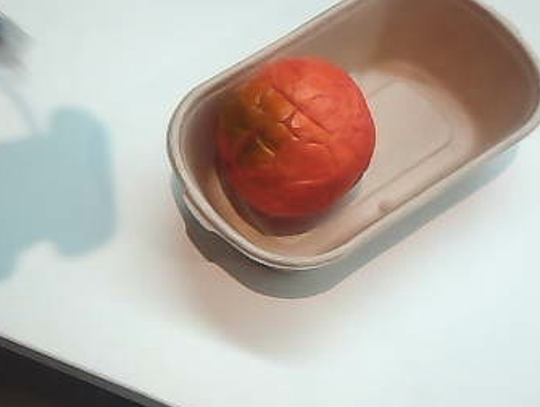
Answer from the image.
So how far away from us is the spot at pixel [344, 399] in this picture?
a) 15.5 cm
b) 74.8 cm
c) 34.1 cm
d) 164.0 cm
c
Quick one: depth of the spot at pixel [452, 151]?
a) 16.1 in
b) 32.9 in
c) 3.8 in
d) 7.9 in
a
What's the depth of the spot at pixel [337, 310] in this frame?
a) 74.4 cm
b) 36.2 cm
b
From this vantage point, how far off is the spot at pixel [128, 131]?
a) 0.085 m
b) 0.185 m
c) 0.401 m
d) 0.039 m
c
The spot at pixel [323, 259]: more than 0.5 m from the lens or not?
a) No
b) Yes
a
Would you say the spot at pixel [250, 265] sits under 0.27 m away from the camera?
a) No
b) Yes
a
